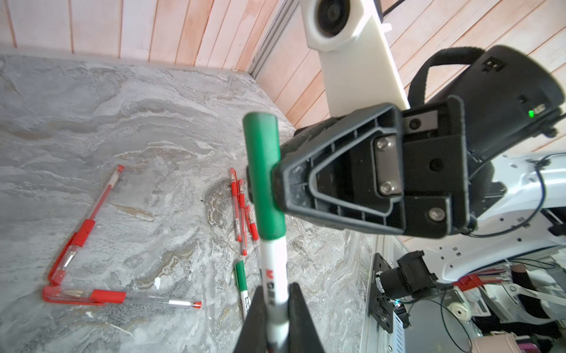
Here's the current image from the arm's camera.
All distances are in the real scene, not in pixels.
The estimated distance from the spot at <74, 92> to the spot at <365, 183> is 438 mm.
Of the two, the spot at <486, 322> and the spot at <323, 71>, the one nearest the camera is the spot at <323, 71>.
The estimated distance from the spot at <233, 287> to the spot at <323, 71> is 289 mm.
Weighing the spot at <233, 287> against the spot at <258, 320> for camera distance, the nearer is the spot at <258, 320>.
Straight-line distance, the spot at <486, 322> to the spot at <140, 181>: 1293 mm.
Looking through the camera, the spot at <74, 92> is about 310 mm away.
